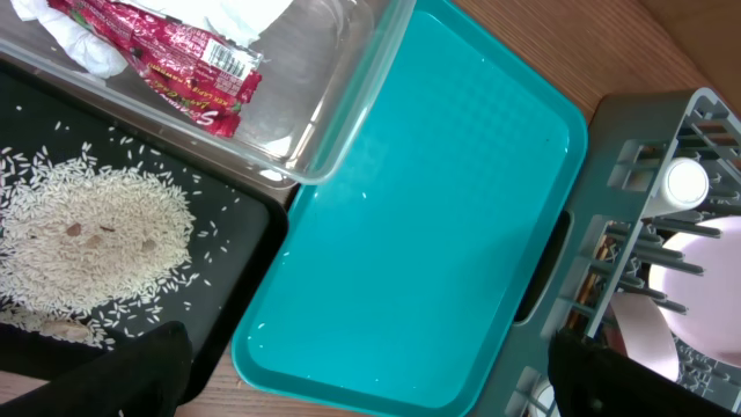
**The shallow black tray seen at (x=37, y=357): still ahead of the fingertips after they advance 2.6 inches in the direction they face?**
yes

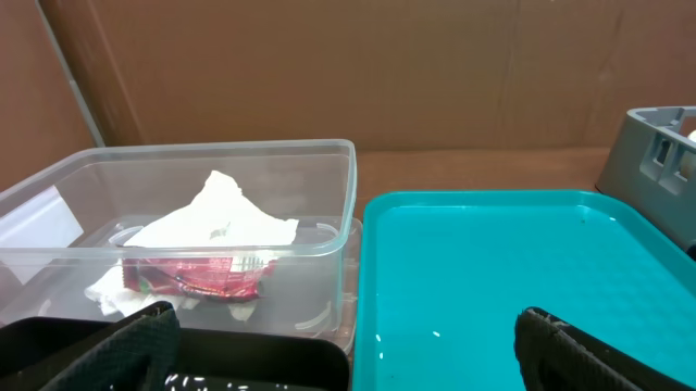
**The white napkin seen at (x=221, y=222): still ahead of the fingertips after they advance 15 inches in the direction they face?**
no

